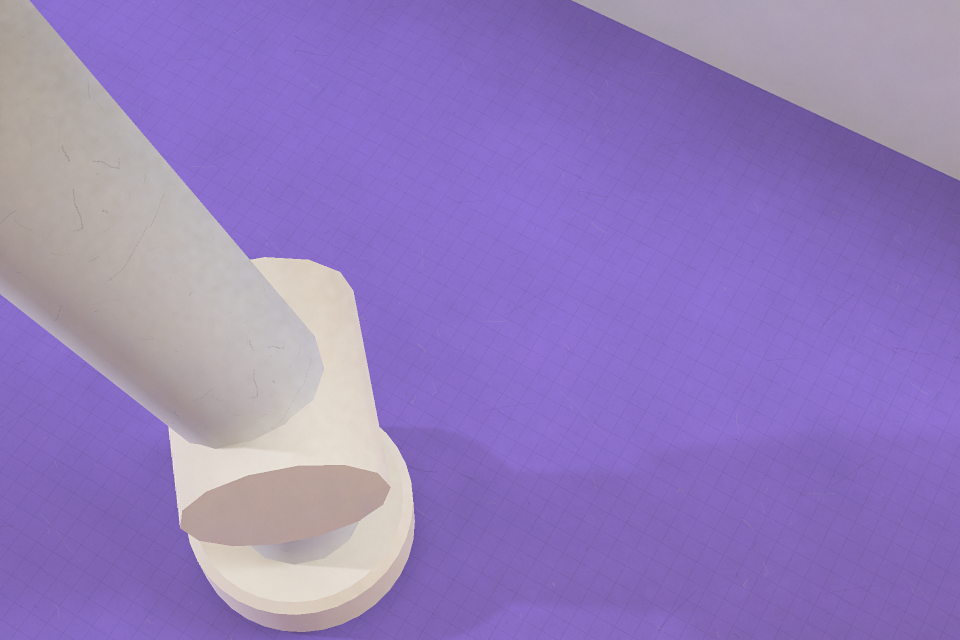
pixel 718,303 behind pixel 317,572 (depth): 98 mm
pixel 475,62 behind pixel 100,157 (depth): 405 mm
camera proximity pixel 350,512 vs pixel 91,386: Pixel 350,512
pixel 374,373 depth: 659 mm
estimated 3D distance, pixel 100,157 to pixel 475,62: 425 mm
